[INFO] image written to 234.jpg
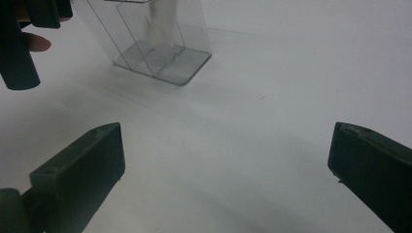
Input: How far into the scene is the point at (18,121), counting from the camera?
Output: 24.8 cm
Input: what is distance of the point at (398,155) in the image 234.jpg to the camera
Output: 5.8 cm
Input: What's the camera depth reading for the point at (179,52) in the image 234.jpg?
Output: 21.3 cm
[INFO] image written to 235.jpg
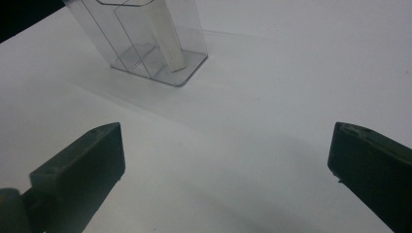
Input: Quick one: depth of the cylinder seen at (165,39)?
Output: 18.9 cm
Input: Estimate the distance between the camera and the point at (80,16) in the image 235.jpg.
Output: 21.9 cm
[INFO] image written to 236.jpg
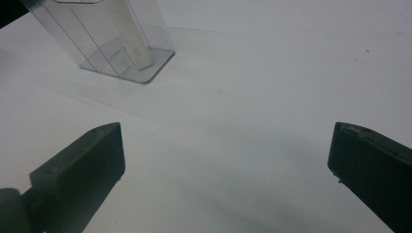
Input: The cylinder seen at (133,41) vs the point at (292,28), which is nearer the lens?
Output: The cylinder seen at (133,41)
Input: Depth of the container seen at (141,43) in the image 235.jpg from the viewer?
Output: 19.6 cm
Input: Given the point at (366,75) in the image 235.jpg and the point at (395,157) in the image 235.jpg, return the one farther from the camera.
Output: The point at (366,75) in the image 235.jpg
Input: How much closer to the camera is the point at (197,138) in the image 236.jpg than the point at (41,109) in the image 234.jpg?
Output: 8.7 cm
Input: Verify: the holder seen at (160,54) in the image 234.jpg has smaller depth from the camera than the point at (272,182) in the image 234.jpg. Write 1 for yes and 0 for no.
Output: 0
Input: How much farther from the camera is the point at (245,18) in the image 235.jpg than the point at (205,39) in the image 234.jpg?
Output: 6.5 cm
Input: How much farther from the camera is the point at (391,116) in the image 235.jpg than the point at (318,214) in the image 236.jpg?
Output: 3.5 cm
